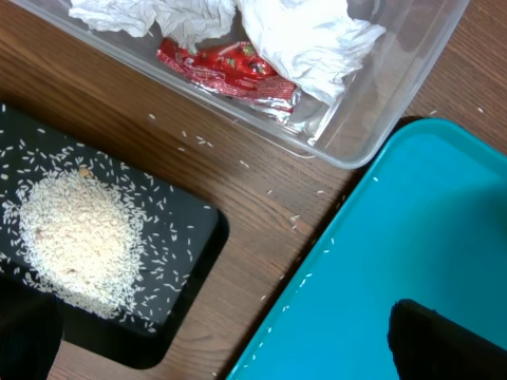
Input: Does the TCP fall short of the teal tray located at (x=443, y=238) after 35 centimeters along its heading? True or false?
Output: false
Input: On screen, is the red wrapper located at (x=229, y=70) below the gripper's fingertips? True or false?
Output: false
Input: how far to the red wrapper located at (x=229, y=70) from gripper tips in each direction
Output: 0.3 centimeters to the right, 3.6 centimeters up and 23.6 centimeters forward
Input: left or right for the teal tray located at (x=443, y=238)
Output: right
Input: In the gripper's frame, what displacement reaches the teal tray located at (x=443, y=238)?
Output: 22.6 centimeters to the right, 12.9 centimeters down and 22.8 centimeters forward
